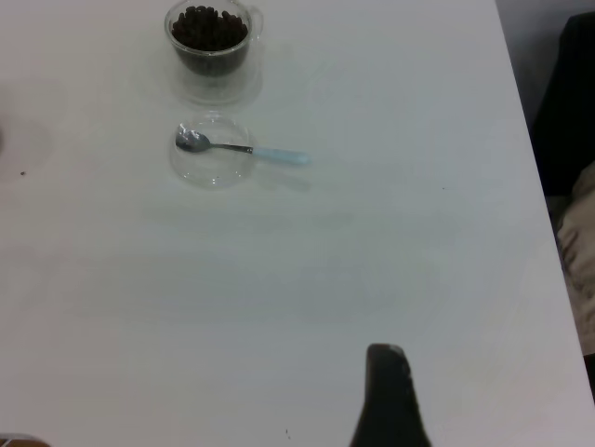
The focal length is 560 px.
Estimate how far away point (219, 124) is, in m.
0.580
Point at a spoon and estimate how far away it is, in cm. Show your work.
Pixel: (191, 140)
Opposite edges: (176, 136), (296, 164)
Apparent size = √((296 − 176)² + (164 − 136)²) = 123 px
True size ≈ 12.4 cm
Depth = focal length × true size ÷ apparent size = 560 × 12.4 ÷ 123 = 56.5 cm
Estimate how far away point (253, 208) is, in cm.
53.2
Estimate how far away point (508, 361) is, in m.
0.470
